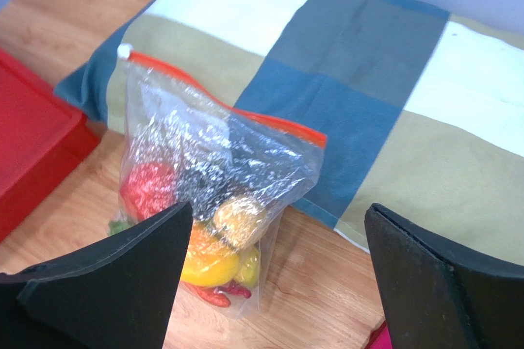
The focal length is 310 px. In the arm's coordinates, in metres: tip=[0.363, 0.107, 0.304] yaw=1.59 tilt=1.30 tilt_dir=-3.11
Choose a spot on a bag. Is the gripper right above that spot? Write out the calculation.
Bag: pixel (212, 167)
Where the gripper would land: (286, 274)
Offset right in the image ~ -0.072 m
Offset up in the image ~ 0.090 m
Image right, in the arm's axes = (cos(yaw), sin(yaw)) = (cos(1.59), sin(1.59)) = (-0.019, 1.000)
Image up, in the arm's axes = (-sin(yaw), cos(yaw)) = (-1.000, -0.019)
Move = offset right * image right + offset up * image up = -0.072 * (-0.019, 1.000) + 0.090 * (-1.000, -0.019) = (-0.089, -0.074) m
New position = tip + move = (0.363, 0.107) + (-0.089, -0.074) = (0.274, 0.033) m
Distance to move = sqrt((-0.089)**2 + (-0.074)**2) = 0.116 m
Lined up (within 0.02 m)? 0.116 >= 0.02, so no
